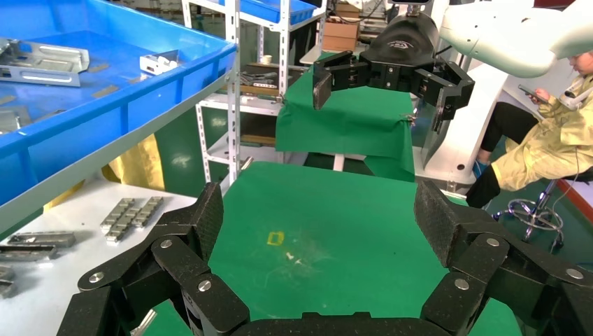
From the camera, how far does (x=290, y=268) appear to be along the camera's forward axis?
0.511m

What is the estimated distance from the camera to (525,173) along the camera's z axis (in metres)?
1.450

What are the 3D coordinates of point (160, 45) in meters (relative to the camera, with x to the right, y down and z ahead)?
(-0.249, -0.230, 0.550)

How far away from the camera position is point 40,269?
55.9 cm

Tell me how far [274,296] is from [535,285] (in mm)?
419

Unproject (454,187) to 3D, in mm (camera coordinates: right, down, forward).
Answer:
(1081, 106, 2077)

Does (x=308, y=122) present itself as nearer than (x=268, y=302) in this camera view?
No

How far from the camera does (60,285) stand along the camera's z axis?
1.758ft

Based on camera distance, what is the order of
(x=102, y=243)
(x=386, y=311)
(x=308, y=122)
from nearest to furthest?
(x=386, y=311) < (x=102, y=243) < (x=308, y=122)

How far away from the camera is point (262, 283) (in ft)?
1.580

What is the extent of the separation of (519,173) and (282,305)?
4.962 ft

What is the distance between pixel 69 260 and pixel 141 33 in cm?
45.2

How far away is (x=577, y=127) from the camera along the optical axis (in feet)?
4.065

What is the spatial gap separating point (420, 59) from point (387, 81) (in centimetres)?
3.9

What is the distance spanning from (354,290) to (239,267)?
0.624ft

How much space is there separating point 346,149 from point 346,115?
0.125 meters

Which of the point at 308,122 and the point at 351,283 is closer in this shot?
the point at 351,283

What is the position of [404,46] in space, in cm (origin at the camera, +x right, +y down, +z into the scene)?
(11.2, -13.1, 31.6)

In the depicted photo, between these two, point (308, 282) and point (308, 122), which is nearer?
point (308, 282)

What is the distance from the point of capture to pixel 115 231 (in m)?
0.632

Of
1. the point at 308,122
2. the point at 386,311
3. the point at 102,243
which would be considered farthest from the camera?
the point at 308,122

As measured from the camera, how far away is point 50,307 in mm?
500

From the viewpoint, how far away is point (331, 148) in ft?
3.526
